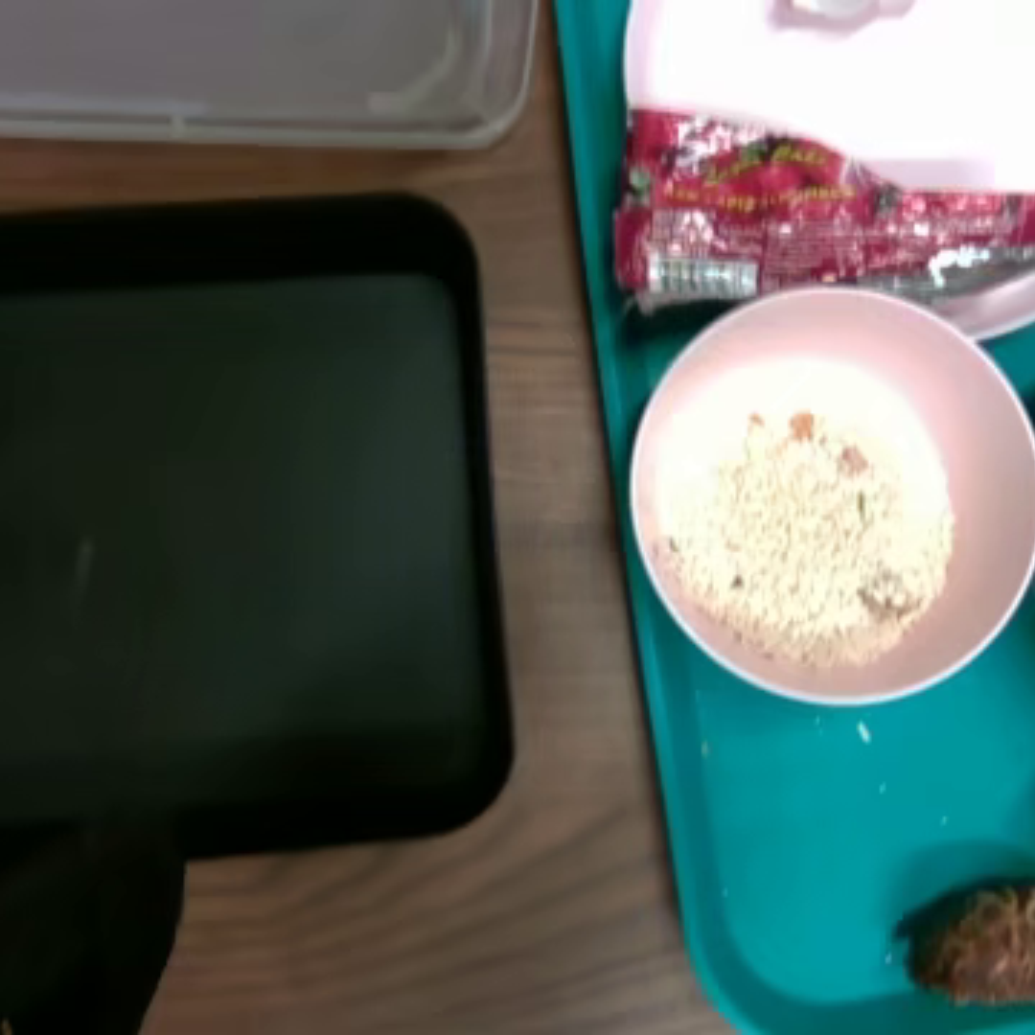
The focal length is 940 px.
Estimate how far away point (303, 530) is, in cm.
29.8
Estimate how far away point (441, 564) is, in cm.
30.1
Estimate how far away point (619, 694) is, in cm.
30.3
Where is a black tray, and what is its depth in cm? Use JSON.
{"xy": [104, 576], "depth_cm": 29.2}
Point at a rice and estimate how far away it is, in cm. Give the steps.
Pixel: (809, 536)
Opposite edges: (686, 491), (940, 592)
Apparent size = sqrt((940 - 686)^2 + (592 - 491)^2) = 273 px
Physical size ≈ 8.5 cm
Distance from the camera = focal length * physical size / apparent size = 940 * 8.5 / 273 = 29.3 cm
